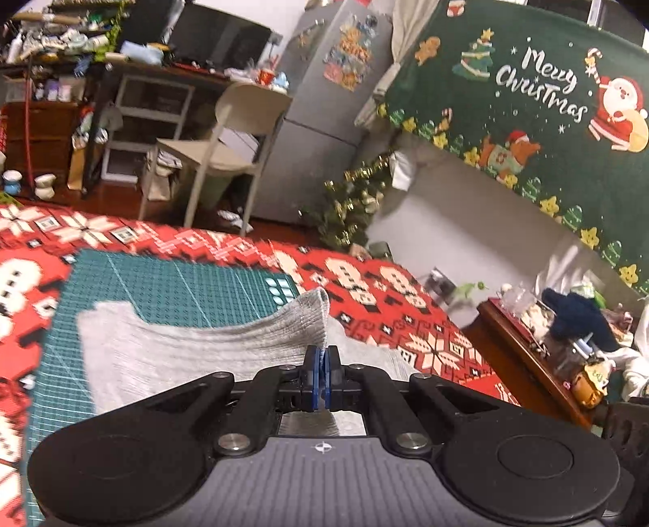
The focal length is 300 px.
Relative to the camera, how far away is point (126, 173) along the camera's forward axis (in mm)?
1465

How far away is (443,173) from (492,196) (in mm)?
295

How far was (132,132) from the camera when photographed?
134.1 centimetres

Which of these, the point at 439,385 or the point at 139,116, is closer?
the point at 439,385

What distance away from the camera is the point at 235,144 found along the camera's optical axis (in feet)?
4.622

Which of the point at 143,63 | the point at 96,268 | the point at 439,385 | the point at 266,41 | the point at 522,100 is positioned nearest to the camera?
the point at 439,385

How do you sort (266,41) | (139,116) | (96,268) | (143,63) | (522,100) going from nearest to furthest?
1. (96,268)
2. (522,100)
3. (143,63)
4. (139,116)
5. (266,41)

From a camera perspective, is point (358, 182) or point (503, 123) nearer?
point (503, 123)

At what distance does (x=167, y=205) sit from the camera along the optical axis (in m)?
1.448

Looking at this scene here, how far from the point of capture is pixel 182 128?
1.481 metres

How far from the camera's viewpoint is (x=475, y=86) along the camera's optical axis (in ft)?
3.091

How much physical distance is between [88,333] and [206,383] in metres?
0.204

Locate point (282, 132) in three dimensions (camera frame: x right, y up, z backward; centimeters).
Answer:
(-21.5, 78.9, -143.5)

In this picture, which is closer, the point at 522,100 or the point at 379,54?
the point at 522,100

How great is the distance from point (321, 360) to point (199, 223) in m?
1.472

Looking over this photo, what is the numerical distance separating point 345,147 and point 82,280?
5.411 feet

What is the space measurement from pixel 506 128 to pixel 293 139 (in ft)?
3.494

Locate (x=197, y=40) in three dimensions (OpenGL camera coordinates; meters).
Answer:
(-0.758, 1.457, -1.251)

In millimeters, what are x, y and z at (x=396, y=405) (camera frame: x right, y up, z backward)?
(20, -34, -76)

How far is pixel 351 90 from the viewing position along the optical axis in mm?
1407

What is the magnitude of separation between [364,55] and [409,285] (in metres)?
1.414

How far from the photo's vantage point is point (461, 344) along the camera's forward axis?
485 millimetres

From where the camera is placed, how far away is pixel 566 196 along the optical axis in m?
0.722
